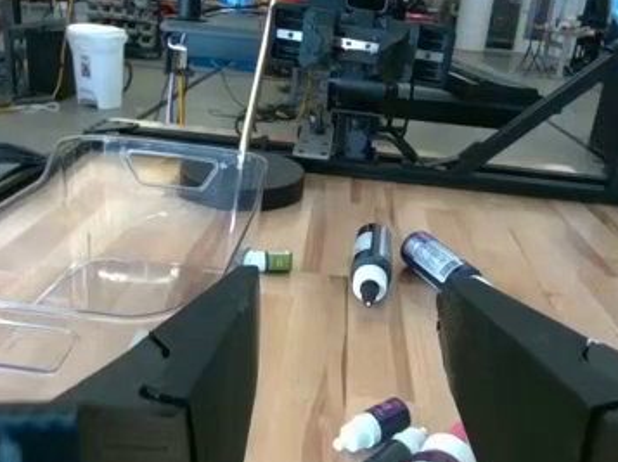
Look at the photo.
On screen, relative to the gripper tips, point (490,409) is lower.
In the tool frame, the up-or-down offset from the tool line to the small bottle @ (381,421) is 16.9cm down.
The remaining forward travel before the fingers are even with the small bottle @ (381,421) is 15.3cm.
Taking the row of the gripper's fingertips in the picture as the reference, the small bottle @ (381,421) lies below it.
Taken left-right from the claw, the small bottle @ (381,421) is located 3.2cm right.
